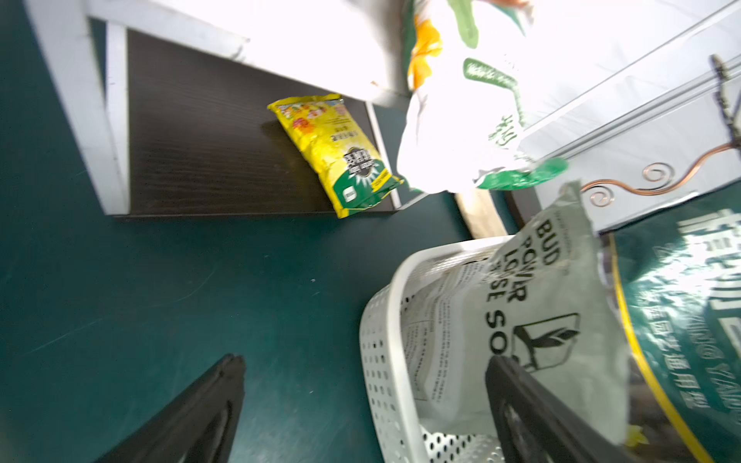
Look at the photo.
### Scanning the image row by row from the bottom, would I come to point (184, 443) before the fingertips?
yes

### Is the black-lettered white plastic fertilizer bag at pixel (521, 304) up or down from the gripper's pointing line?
down

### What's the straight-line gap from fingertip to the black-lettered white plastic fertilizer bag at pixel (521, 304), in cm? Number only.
11.7

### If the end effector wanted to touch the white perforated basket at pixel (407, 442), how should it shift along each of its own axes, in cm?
right 2.8; down 11.3; forward 3.1

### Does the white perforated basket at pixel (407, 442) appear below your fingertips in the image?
yes

